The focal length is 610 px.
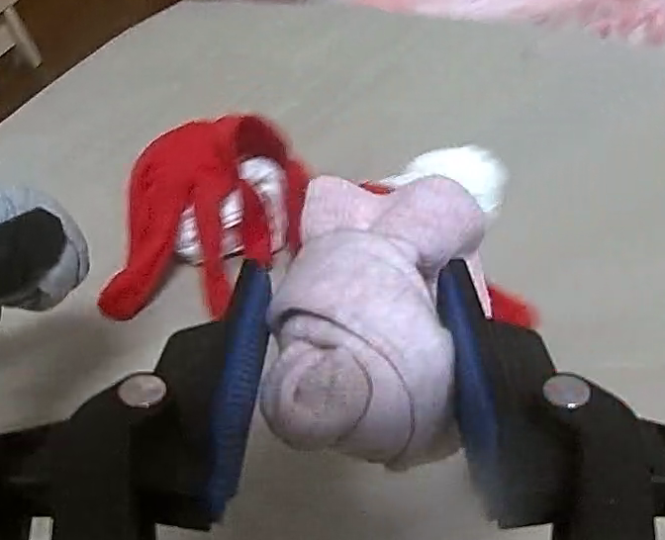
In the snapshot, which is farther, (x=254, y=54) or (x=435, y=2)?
(x=435, y=2)

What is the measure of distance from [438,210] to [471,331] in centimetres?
3.5

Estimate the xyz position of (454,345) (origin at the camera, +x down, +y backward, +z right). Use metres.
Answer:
(0.013, -0.102, 0.020)

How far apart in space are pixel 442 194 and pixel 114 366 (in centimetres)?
21.2

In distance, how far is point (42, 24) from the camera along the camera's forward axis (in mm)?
2072

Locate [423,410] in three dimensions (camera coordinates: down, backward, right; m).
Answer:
(0.024, -0.099, 0.015)

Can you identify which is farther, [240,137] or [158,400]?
[240,137]

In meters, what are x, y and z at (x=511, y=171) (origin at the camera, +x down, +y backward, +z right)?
(-0.053, -0.328, 0.100)

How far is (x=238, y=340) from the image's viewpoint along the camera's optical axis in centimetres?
9.7

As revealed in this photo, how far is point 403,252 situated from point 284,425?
0.131 feet

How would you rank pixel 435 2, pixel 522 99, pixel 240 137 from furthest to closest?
pixel 435 2 > pixel 522 99 > pixel 240 137

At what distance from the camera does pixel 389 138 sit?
14.44 inches

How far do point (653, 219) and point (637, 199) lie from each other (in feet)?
0.055

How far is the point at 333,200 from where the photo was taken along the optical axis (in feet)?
0.445

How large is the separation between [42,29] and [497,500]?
2462 mm

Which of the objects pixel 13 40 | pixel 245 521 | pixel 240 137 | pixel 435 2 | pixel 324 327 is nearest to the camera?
pixel 324 327

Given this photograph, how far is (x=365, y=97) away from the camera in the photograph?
1.319 feet

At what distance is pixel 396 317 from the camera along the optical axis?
0.104m

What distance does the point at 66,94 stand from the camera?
1.596 ft

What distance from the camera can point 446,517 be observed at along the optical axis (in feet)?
0.691

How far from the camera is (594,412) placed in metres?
0.077

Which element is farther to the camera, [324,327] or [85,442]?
[324,327]

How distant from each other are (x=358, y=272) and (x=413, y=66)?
1.131 ft
